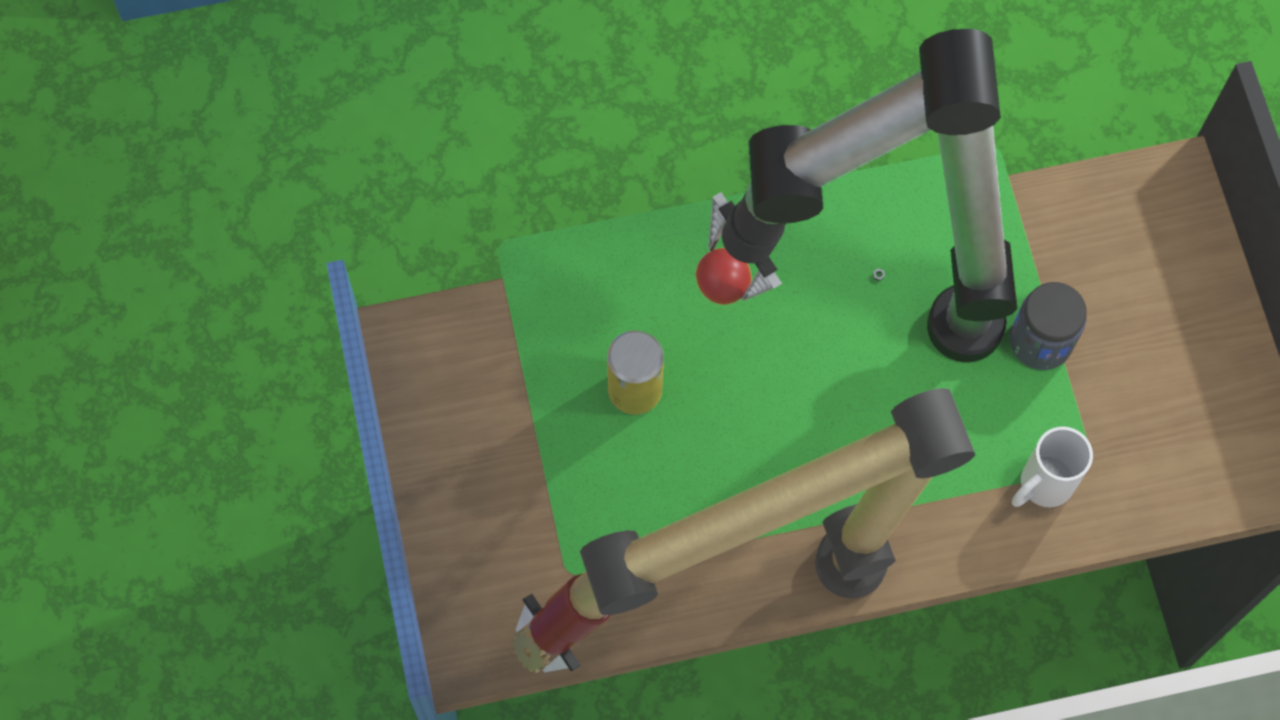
Q: What margin of depth does pixel x=296, y=477 have over the jar @ x=1048, y=326?
A: Relative to the jar @ x=1048, y=326, pixel x=296, y=477 is further back by 0.89 m.
Q: What distance is pixel x=7, y=213 from the camera at?
A: The range from the camera to pixel x=7, y=213 is 3.73 m.
Q: how far away is the jar @ x=1048, y=326 from the can @ x=635, y=372
A: In the real scene, the can @ x=635, y=372 and the jar @ x=1048, y=326 are separated by 0.49 m, point to point.
Q: Camera distance of the mug @ x=1054, y=468?
A: The camera is separated from the mug @ x=1054, y=468 by 2.73 m.
Q: Report the depth value at the gear @ x=529, y=651.
A: Measured from the camera, the gear @ x=529, y=651 is 2.57 m away.
Q: Is the can @ x=635, y=372 at less than 6 m from the camera? Reply YES or NO.
A: YES
Q: How far from the camera would you say pixel x=1007, y=136 is?
A: Pixel x=1007, y=136 has a depth from the camera of 3.79 m.
